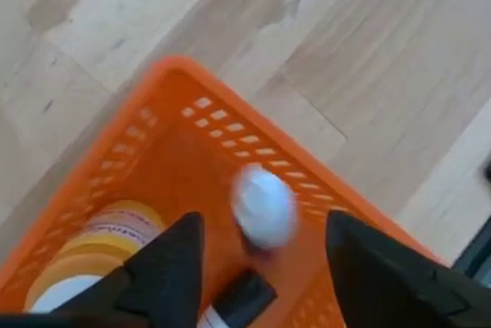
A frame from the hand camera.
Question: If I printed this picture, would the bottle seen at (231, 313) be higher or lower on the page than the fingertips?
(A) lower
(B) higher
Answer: (A)

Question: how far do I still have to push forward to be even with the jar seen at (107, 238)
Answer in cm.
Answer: 1.6 cm.

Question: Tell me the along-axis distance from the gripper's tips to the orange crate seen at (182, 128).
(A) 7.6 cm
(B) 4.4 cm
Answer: (A)

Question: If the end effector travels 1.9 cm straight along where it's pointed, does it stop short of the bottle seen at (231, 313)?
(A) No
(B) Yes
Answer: (B)

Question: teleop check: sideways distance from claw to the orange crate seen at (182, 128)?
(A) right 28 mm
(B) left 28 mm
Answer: (B)

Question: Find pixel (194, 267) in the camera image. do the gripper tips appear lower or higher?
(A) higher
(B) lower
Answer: (A)

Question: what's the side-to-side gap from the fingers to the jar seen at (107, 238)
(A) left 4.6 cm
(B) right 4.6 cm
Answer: (A)

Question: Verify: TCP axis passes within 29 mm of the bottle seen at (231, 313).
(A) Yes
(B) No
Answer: (B)

